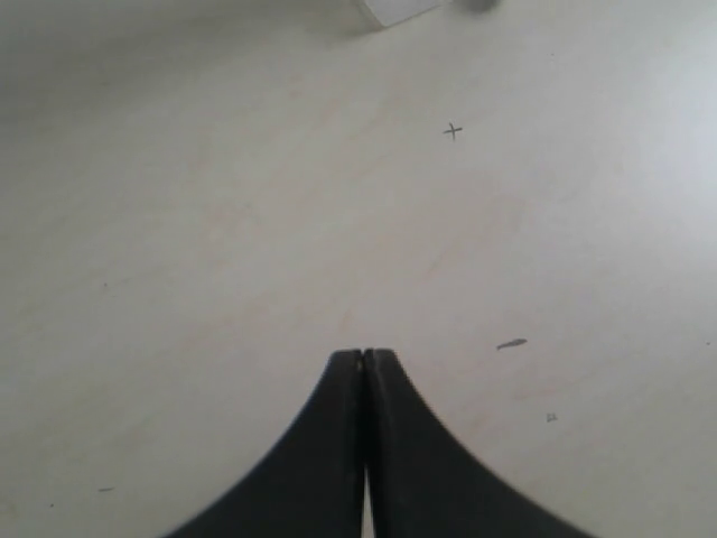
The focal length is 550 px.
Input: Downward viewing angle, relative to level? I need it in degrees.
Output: 68
